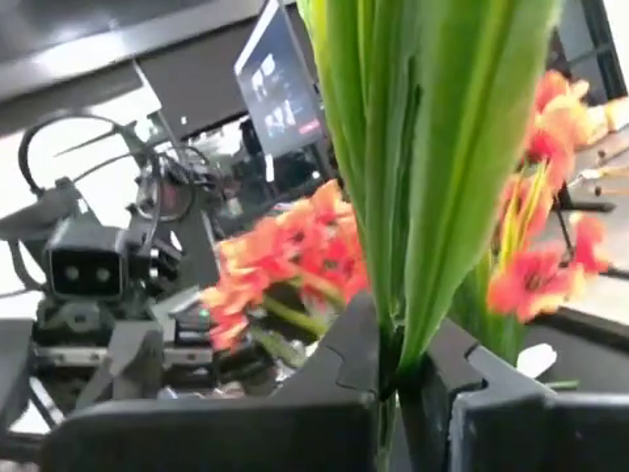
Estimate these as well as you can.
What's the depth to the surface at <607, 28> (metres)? 4.101 m.
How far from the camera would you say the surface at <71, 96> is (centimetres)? 308.5 cm.
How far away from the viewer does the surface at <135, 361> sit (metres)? 0.267 m.
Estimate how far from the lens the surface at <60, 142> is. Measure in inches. 117.2 in.
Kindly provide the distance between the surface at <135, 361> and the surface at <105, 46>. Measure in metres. 3.409 m.
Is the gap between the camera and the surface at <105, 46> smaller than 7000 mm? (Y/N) Y.
